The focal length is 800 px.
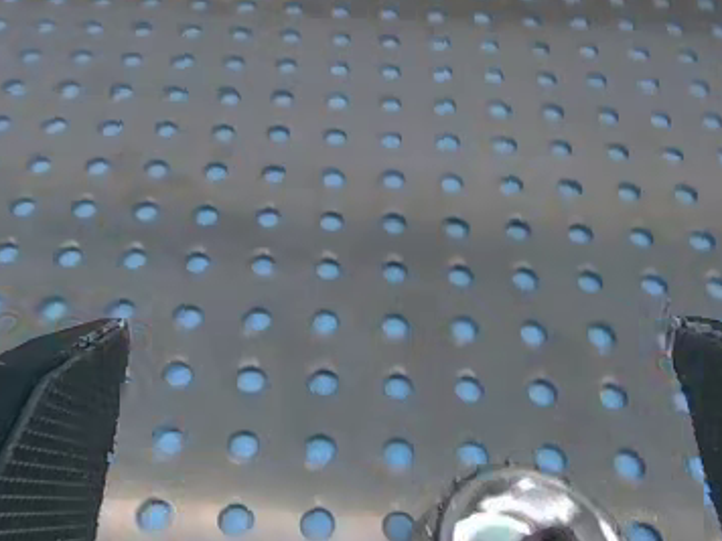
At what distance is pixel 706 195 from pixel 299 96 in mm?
135

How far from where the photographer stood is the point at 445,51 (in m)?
0.291

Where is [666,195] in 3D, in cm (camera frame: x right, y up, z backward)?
(9.5, 2.4, -25.9)

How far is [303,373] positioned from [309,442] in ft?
0.062

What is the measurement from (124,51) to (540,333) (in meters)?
0.171

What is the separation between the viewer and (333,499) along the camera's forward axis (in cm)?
18.8

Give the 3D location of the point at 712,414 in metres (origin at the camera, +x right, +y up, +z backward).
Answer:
(0.041, -0.017, -0.098)

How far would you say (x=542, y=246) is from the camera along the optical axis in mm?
241

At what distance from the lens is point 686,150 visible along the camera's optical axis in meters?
0.273

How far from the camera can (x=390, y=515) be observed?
0.617 ft

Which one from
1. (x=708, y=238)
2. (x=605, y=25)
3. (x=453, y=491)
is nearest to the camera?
(x=453, y=491)

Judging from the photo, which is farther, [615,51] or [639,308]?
[615,51]

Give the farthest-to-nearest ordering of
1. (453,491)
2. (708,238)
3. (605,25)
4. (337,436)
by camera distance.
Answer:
(605,25) → (708,238) → (337,436) → (453,491)

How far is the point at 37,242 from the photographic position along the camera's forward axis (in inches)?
8.81

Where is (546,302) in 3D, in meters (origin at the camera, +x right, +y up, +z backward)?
(0.051, -0.009, -0.229)

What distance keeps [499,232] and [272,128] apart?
8.0 cm

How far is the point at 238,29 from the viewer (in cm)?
29.0

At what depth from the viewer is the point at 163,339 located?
210 mm

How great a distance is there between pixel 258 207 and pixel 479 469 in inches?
4.26

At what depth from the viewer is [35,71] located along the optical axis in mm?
266

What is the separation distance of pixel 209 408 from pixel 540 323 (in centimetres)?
9.2

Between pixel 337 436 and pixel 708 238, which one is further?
pixel 708 238
